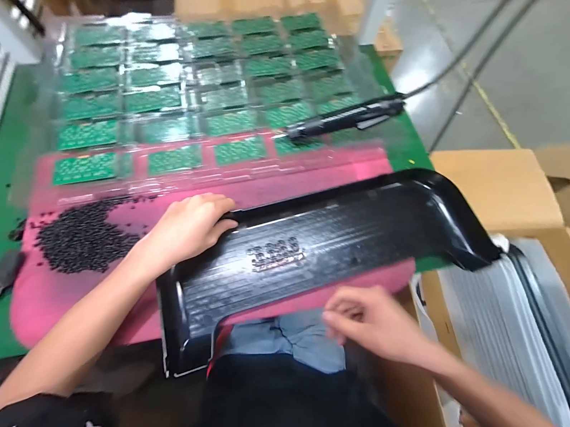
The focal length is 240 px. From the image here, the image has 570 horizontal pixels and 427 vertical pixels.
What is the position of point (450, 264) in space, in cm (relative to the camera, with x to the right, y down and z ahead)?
(27.4, 8.4, 39.8)

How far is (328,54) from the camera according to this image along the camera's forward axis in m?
0.546

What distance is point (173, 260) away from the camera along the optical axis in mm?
298

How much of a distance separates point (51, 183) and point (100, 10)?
170.6cm

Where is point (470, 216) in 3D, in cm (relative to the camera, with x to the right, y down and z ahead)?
(30.2, 0.6, 39.2)

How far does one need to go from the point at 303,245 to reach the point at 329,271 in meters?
0.057

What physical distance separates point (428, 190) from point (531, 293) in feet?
1.932

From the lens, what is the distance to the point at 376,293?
0.964 ft

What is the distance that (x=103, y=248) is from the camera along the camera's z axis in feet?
1.193

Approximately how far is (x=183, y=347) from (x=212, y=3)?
1589mm

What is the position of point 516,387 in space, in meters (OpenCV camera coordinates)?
(0.634, 0.478, 0.660)

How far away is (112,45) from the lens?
50.9 cm

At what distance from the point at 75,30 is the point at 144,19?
6.08 inches

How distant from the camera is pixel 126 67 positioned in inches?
19.22

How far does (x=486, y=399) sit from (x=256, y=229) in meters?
0.343

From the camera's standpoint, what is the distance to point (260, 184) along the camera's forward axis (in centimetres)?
43.2

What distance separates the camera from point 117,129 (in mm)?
433

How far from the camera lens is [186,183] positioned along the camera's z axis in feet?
1.339

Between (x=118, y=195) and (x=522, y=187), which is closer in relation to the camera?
(x=118, y=195)

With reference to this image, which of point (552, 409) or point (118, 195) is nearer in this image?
point (118, 195)

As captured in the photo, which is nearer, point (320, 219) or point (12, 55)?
point (320, 219)

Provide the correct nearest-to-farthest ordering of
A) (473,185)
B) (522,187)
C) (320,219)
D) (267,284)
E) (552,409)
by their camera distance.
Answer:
(267,284) → (320,219) → (552,409) → (522,187) → (473,185)

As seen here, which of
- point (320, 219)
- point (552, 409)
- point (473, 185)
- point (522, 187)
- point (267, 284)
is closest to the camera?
point (267, 284)
